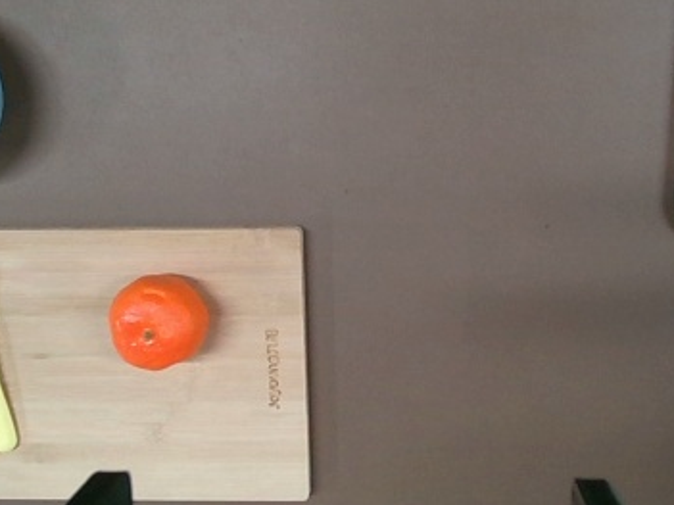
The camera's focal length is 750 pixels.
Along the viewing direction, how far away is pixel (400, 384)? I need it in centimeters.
63.9

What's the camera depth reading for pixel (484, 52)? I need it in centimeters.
58.2

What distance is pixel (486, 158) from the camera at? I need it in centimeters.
59.7

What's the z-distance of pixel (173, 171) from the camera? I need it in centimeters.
62.2

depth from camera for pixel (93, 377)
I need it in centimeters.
65.0

